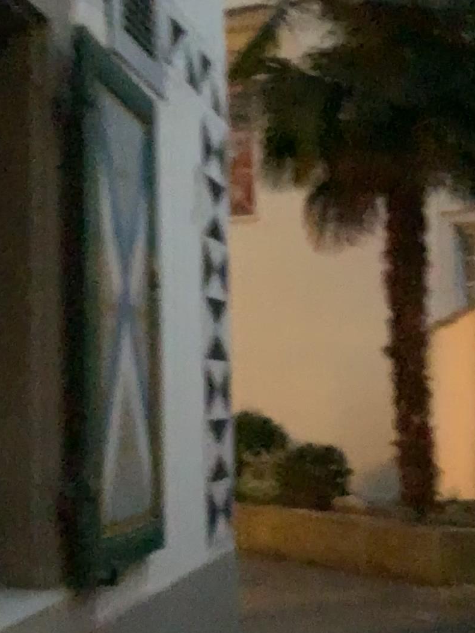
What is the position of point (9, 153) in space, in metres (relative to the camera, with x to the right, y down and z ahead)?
(-0.61, -0.44, 2.58)

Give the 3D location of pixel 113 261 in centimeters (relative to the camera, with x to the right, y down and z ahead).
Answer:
(-37, -16, 289)

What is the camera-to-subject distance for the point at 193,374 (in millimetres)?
3869

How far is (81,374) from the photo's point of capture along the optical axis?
106 inches

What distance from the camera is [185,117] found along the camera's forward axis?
3.85 meters

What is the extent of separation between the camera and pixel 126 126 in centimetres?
305

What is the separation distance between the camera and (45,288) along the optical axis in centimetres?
259

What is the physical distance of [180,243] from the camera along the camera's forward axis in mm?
3696

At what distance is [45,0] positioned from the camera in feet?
8.53

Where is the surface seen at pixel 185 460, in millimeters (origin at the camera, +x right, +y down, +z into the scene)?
(-201, 551, 3690)

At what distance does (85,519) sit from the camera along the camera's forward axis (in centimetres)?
266

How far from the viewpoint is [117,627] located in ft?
9.47
